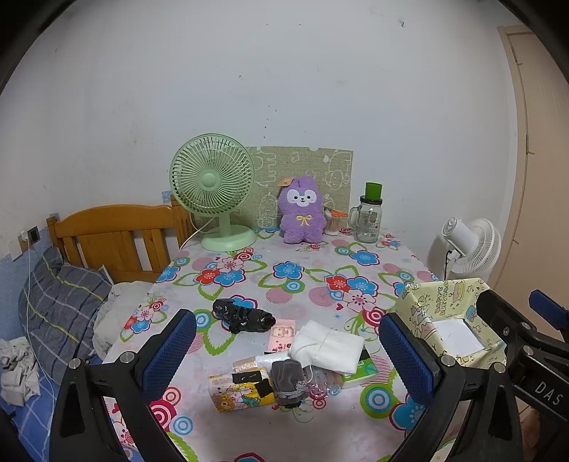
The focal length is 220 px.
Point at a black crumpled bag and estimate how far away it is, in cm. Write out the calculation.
Position in the image: (244, 316)
Edges: (212, 309), (270, 329)
Size in pixels = sqrt((270 - 212)**2 + (329 - 309)**2) = 61 px
Real size ~ 9.8 cm
Distance from the camera = focal length * real size / size in pixels = 220 * 9.8 / 61 = 35.3 cm
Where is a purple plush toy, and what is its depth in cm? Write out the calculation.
Position in the image: (302, 213)
Edges: (281, 213), (323, 208)
Size in pixels = sqrt((323 - 281)**2 + (213 - 208)**2) = 42 px
Real size ~ 13.1 cm
Distance from the camera = focal length * real size / size in pixels = 220 * 13.1 / 42 = 68.6 cm
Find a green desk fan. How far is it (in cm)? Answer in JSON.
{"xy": [213, 188], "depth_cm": 48.4}
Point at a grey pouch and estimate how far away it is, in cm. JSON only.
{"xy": [289, 382], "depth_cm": 21.3}
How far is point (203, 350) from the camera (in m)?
0.297
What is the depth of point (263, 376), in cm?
21.7
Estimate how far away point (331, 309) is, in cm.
39.2
